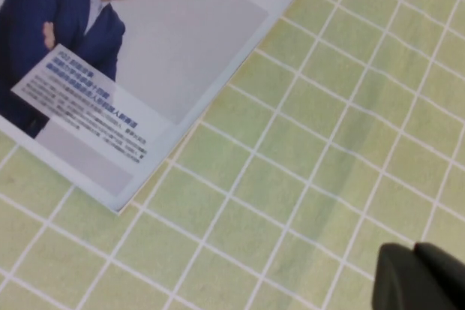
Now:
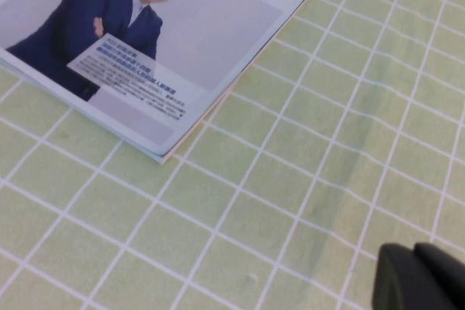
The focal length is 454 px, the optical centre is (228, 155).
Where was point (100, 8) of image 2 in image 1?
[52, 9]
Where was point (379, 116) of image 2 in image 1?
[363, 152]
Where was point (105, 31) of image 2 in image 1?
[56, 42]
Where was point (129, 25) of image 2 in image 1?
[85, 33]
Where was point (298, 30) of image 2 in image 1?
[284, 37]
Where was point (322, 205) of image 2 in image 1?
[289, 262]
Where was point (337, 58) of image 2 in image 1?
[326, 76]
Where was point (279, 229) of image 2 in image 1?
[241, 291]
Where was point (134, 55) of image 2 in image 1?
[90, 75]
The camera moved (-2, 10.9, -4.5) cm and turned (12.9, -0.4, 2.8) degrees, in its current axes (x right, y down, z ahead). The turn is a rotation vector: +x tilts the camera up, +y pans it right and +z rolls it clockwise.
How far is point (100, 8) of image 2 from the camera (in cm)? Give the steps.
In image 1: (52, 9)
Lens distortion: small
With the camera's turn undone = (52, 9) rotated by (-12.9, 0.4, -2.8) degrees = (59, 124)
Parallax in y = 124 − 8 = 116 px
Pixels from centre = 124 − 155 = -31 px
Depth = (focal length × move down − pixels from centre × move ahead) / parallax = (454 × 10.9 − (-31) × (-4.5)) / 116 = (4948.6 − 139.5) / 116 = 4809.1 / 116 = 41.5 cm
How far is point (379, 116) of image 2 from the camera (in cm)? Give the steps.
In image 1: (363, 152)
Lens distortion: small
With the camera's turn undone = (363, 152) rotated by (-12.9, 0.4, -2.8) degrees = (372, 249)
Parallax in y = 249 − 116 = 133 px
Pixels from centre = 249 − 155 = 94 px
Depth = (focal length × move down − pixels from centre × move ahead) / parallax = (454 × 10.9 − 94 × (-4.5)) / 133 = (4948.6 − (-423)) / 133 = 5371.6 / 133 = 40.4 cm
